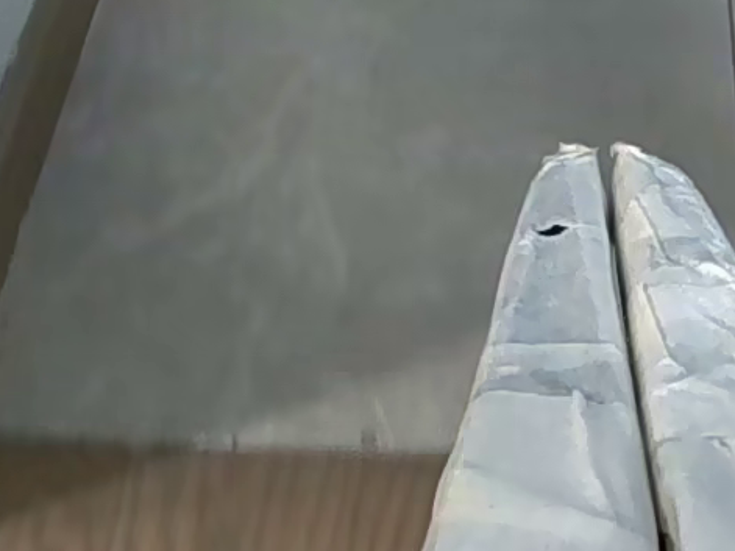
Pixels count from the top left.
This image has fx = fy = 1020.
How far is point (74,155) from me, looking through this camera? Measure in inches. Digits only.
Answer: 35.9
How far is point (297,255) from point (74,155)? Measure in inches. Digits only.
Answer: 8.9
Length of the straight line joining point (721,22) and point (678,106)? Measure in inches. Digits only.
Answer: 4.2
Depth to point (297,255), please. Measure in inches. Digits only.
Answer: 32.7
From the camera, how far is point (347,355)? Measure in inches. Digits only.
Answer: 30.8
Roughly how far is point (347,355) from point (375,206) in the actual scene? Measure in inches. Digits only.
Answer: 5.2
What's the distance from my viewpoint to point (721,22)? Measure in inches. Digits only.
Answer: 34.7
